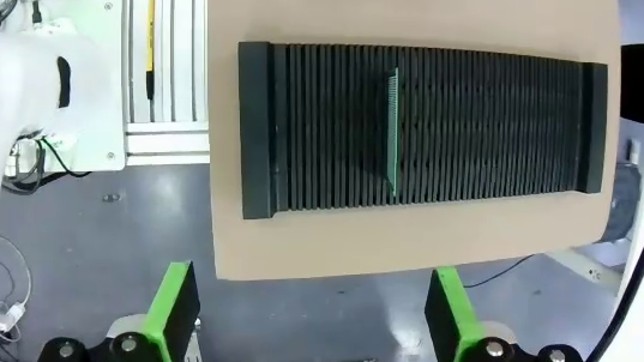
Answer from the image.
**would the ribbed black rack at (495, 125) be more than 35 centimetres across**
No

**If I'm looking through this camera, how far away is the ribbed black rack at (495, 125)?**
19.0 inches

